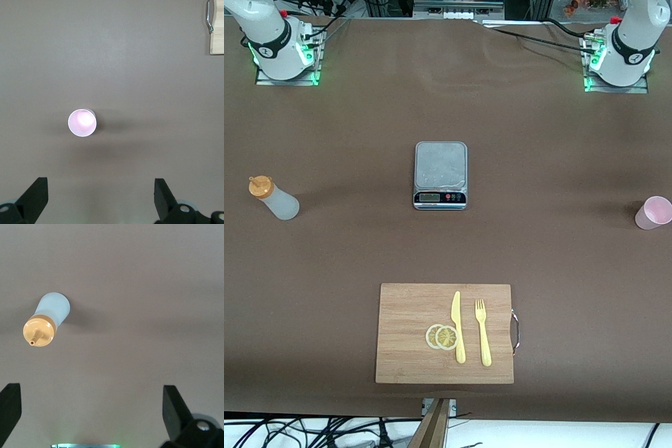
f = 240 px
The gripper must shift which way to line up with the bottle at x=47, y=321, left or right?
left
